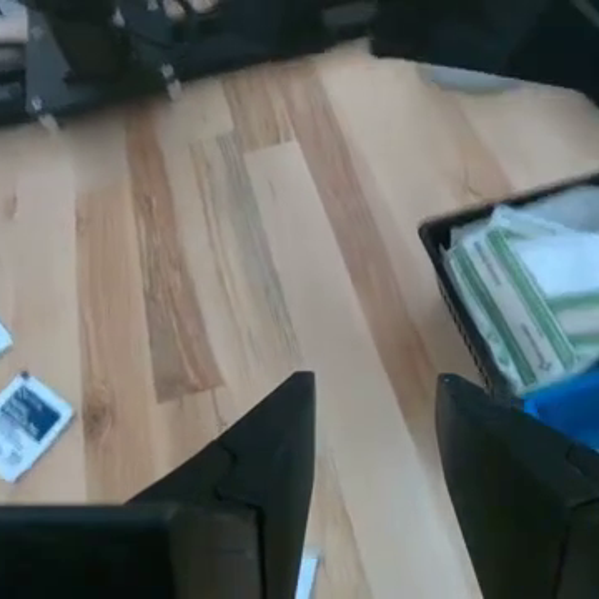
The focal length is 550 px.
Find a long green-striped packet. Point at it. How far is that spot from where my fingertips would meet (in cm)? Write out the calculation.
Where the fingertips would meet: pixel (377, 393), depth ≈ 10.9 cm
Long green-striped packet: pixel (485, 263), depth ≈ 28.8 cm
Forward = object depth - fingertip depth = 28.8 - 10.9 = 17.9 cm
Right of the fingertips ≈ 7.4 cm
Down from the fingertips ≈ -3.8 cm
Straight-line distance = √(forward² + right² + down²) = √(17.9² + 7.4² + (-3.8)²) = 19.7 cm
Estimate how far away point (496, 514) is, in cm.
7.8
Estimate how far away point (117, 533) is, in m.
0.04
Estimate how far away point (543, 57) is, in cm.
16.6
